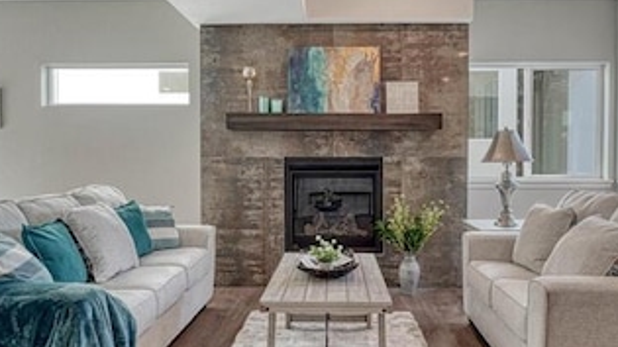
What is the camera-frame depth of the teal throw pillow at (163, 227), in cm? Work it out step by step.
Opposite edges: (156, 205), (167, 249)
Actual size across the line of sight ~ 34.1 cm
Apparent size = sqrt((167 - 156)**2 + (249 - 205)**2) = 45 px
Focal length ~ 600 px
Depth = focal length * actual size / apparent size = 600 * 34.1 / 45 = 454.7 cm
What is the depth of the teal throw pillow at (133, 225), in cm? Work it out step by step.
Opposite edges: (125, 202), (150, 253)
Actual size across the line of sight ~ 38.9 cm
Apparent size = sqrt((150 - 125)**2 + (253 - 202)**2) = 57 px
Depth = focal length * actual size / apparent size = 600 * 38.9 / 57 = 409.5 cm
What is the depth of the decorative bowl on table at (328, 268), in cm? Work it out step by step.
Opposite edges: (297, 265), (357, 266)
Actual size across the line of sight ~ 33.8 cm
Apparent size = sqrt((357 - 297)**2 + (266 - 265)**2) = 60 px
Depth = focal length * actual size / apparent size = 600 * 33.8 / 60 = 338.0 cm
